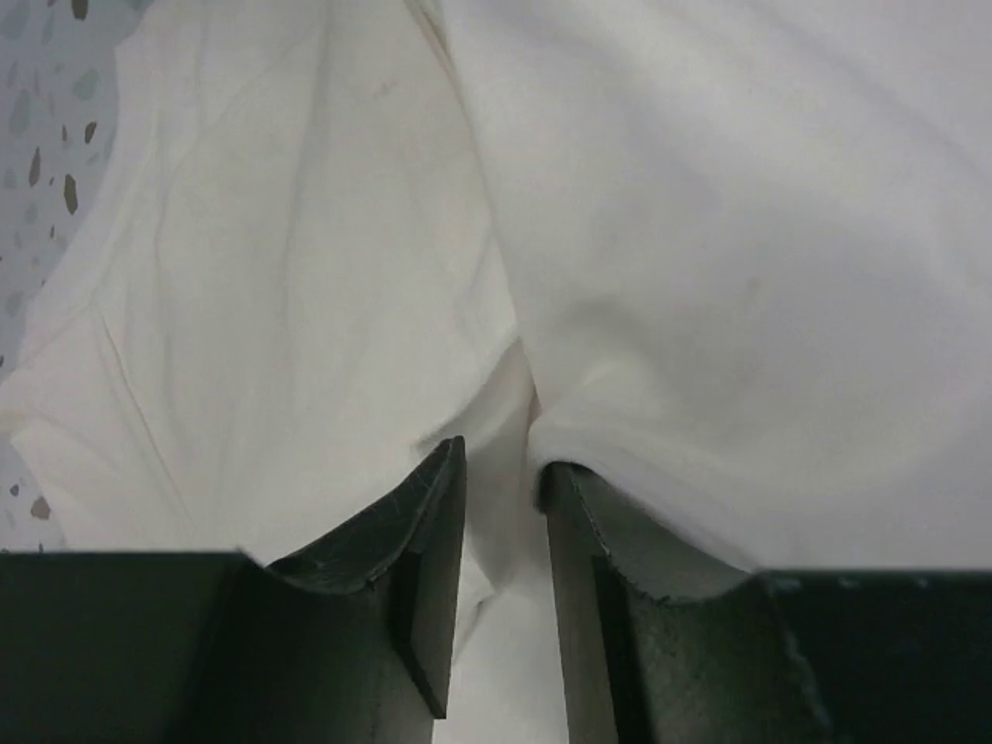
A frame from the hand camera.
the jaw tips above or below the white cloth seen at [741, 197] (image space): below
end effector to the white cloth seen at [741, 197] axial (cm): 3.2
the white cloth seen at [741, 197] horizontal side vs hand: right
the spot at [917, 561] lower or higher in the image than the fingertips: lower
